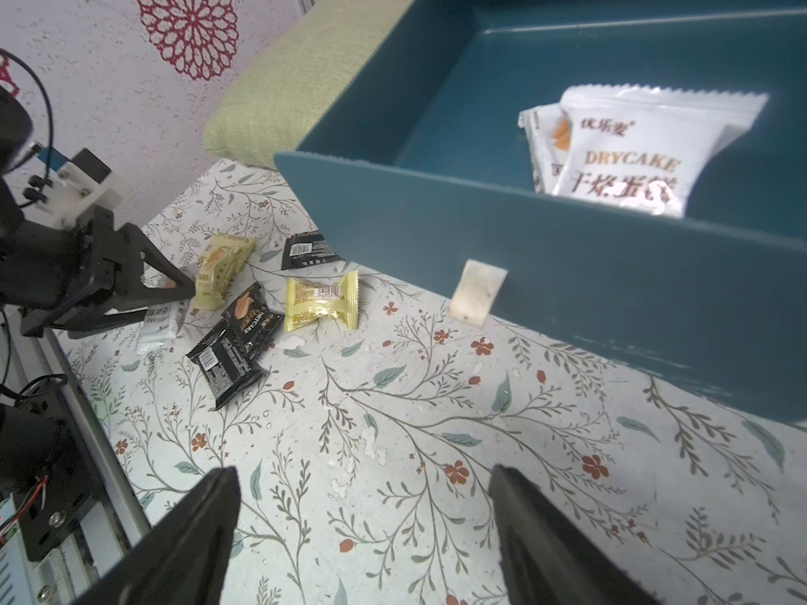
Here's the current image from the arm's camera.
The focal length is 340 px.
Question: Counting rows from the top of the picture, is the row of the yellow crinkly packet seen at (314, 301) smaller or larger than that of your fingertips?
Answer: Smaller.

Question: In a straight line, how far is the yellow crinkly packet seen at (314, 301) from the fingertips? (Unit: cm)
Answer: 24.7

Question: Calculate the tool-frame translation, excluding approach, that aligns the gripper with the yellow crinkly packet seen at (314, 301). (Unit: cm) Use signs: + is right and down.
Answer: -5.0, 6.5

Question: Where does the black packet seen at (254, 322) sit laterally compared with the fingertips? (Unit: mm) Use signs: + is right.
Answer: -117

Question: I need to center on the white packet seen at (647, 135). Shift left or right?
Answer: right

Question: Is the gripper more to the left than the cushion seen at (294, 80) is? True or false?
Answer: False.

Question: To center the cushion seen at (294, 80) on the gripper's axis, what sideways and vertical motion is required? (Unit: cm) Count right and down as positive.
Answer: -8.2, -12.1

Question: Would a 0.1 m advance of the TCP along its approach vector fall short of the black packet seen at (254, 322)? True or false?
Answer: True.

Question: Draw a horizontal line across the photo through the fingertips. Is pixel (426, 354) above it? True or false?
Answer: True.

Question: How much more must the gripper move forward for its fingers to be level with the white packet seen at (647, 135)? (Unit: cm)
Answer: 6.4

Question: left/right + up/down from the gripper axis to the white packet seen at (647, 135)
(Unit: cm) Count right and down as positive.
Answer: 9.6, -8.2

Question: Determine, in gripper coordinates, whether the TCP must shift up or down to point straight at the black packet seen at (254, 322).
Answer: down

